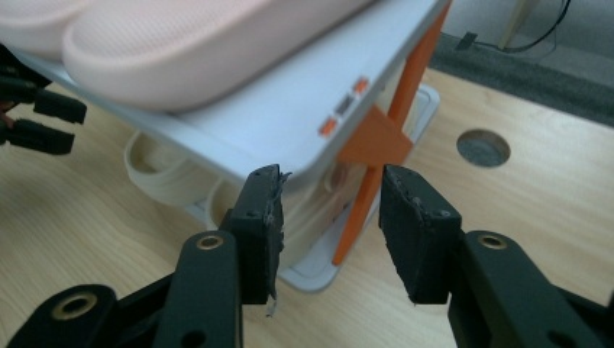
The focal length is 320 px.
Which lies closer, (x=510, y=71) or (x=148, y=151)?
(x=148, y=151)

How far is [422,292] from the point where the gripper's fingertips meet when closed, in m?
0.047

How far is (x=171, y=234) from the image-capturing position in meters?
0.303

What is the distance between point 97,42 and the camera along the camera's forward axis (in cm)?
13.3

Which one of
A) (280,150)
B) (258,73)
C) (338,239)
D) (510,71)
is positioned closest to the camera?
(280,150)

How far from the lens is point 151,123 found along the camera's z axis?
0.464ft

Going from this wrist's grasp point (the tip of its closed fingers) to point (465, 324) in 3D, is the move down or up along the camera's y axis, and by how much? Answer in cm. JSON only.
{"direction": "down", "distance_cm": 2.5}

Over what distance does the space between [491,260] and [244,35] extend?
0.392ft

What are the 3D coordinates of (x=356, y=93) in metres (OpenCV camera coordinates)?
(0.022, -0.034, 0.134)

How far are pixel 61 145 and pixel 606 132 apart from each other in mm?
506

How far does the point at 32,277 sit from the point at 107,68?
28.1 centimetres

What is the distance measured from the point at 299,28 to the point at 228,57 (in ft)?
0.117

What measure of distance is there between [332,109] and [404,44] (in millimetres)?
54

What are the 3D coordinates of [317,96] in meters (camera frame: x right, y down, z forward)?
(0.005, -0.034, 0.139)

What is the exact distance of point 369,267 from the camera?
0.866 ft

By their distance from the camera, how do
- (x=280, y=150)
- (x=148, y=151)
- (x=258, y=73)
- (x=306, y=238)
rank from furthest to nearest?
(x=148, y=151) > (x=306, y=238) > (x=258, y=73) > (x=280, y=150)

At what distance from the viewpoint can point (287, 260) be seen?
0.813 feet

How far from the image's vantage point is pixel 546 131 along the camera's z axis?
318 mm

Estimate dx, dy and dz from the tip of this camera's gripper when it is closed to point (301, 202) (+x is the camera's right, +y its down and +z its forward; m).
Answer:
(-0.012, 0.014, 0.118)

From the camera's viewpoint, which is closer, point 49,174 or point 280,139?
point 280,139

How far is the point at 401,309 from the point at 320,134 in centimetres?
18.2

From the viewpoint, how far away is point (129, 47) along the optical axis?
128 millimetres

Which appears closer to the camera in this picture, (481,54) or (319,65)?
(319,65)

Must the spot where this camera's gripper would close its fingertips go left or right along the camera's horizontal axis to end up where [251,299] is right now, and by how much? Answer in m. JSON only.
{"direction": "left", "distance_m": 0.022}

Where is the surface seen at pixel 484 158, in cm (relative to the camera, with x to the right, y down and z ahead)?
(17.8, -1.5, 31.3)

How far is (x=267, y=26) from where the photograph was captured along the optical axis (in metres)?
0.134

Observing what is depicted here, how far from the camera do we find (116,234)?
0.310 m
